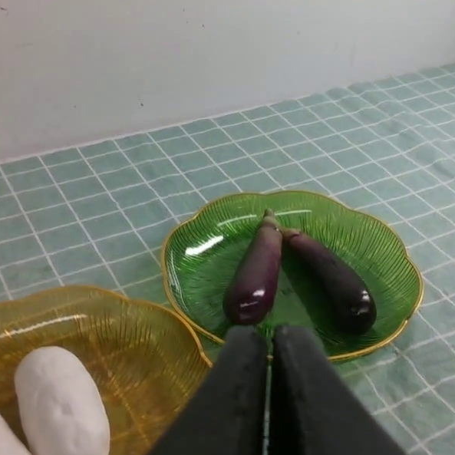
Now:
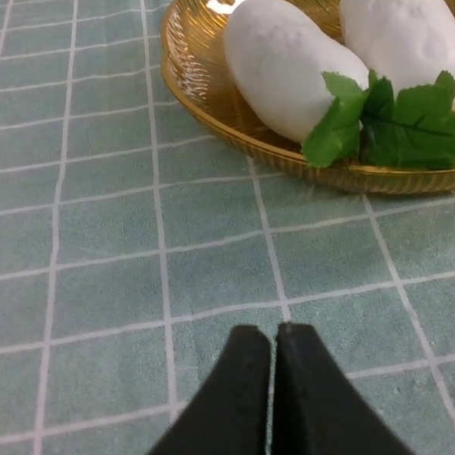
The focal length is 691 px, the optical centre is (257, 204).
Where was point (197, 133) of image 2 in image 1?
out of view
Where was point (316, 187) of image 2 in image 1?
out of view
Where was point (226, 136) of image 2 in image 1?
out of view
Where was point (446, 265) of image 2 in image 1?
out of view
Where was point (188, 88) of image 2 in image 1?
out of view
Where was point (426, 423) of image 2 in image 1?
out of view
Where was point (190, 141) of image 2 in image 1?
out of view
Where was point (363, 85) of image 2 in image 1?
out of view
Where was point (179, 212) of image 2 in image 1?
out of view
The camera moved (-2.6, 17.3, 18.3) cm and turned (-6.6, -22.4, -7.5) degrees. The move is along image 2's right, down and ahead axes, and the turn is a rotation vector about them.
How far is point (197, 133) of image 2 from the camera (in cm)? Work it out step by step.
Same point in image 1: out of view, so can't triangulate
Estimated depth ~ 36.9 cm
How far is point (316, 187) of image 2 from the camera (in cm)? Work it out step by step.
Same point in image 1: out of view, so can't triangulate
Estimated depth ~ 32.8 cm
